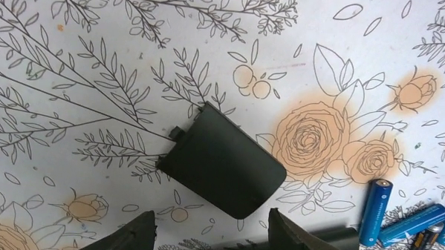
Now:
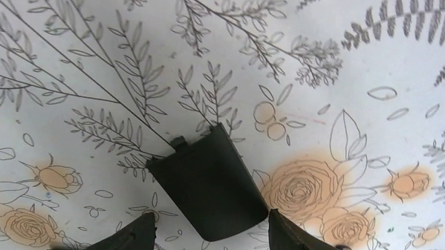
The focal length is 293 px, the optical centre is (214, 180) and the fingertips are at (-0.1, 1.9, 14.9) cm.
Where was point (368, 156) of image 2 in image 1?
[361, 80]
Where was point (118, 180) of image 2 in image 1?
[137, 190]
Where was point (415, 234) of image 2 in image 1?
out of view
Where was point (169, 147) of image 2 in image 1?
[169, 142]
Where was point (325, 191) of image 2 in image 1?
[333, 131]
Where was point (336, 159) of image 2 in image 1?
[330, 94]
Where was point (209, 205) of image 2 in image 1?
[227, 183]
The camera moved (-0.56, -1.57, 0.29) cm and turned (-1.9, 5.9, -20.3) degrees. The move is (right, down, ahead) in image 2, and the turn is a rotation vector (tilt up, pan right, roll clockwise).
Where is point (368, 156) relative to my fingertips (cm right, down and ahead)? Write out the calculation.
In image 1: (361, 80)
Lens distortion: small
Without the rotation = (361, 80) rotated by (1.9, -5.9, 20.3) degrees = (352, 125)
Disparity in y = 125 - 156 = -31 px
Pixels from centre = 125 - 180 = -55 px
Depth = (focal length · move down - pixels from centre · move ahead) / disparity = (293 · (-1.57) - (-55) · 0.29) / (-31) = (-460.01 - (-15.95)) / (-31) = -444.06 / (-31) = 14.3 cm
Right of the camera = (x - centre x) · depth / focal length = (368 - 214) · 14.3 / 293 = 7.5 cm
Down from the camera = (y - centre y) · depth / focal length = (156 - 180) · 14.3 / 293 = -1.2 cm
Offset = (right, down, depth) - fingertips = (7.5, -1.2, 14.3) - (-0.1, 1.9, 14.9) = (7.6, -3.1, -0.6) cm
Is that point where the fingertips would close? no
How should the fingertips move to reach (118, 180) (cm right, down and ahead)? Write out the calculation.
In image 1: (137, 190)
Lens distortion: small
Without the rotation = (137, 190) rotated by (1.9, -5.9, 20.3) degrees = (107, 147)
Disparity in y = 147 - 180 = -33 px
Pixels from centre = 147 - 180 = -33 px
Depth = (focal length · move down - pixels from centre · move ahead) / disparity = (293 · (-1.57) - (-33) · 0.29) / (-33) = (-460.01 - (-9.57)) / (-33) = -450.44 / (-33) = 13.6 cm
Right of the camera = (x - centre x) · depth / focal length = (118 - 214) · 13.6 / 293 = -4.5 cm
Down from the camera = (y - centre y) · depth / focal length = (180 - 180) · 13.6 / 293 = 0.0 cm
Offset = (right, down, depth) - fingertips = (-4.5, 0.0, 13.6) - (-0.1, 1.9, 14.9) = (-4.4, -1.9, -1.3) cm
Is that point where the fingertips would close? no
